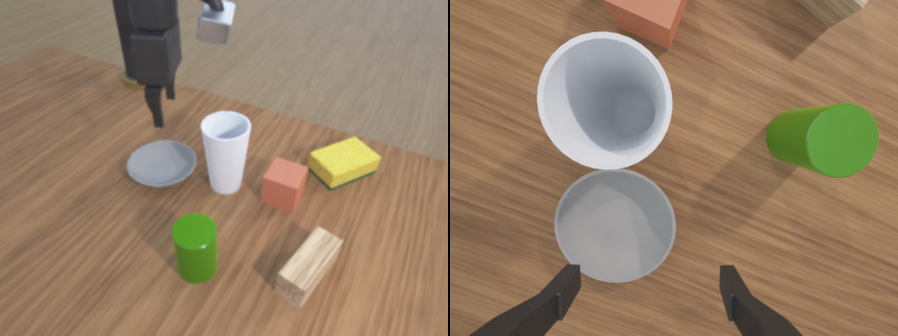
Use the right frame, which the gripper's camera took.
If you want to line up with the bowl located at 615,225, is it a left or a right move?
left
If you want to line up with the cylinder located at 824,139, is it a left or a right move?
right
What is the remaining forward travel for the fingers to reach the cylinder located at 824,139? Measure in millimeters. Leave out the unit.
75
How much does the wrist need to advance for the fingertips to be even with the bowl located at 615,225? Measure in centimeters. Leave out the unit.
14.2
